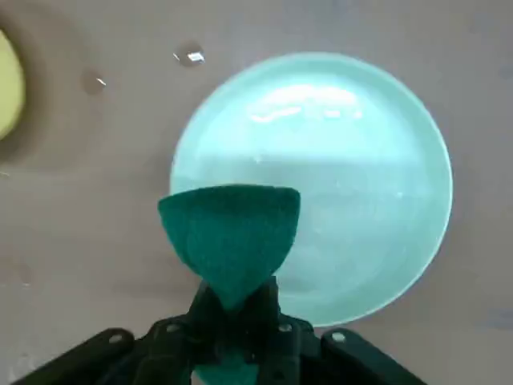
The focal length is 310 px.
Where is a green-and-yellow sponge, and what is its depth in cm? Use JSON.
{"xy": [232, 229], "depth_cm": 13.4}
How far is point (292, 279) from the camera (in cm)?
23.4
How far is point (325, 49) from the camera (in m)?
0.202
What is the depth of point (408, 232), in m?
0.215
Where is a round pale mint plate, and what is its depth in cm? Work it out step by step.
Pixel: (376, 200)
Opposite edges: (231, 78), (419, 278)
Apparent span = sqrt((419 - 231)^2 + (278 - 78)^2) = 274 px
Physical span: about 18.2 cm
Depth = focal length * physical span / apparent span = 310 * 18.2 / 274 = 20.6 cm
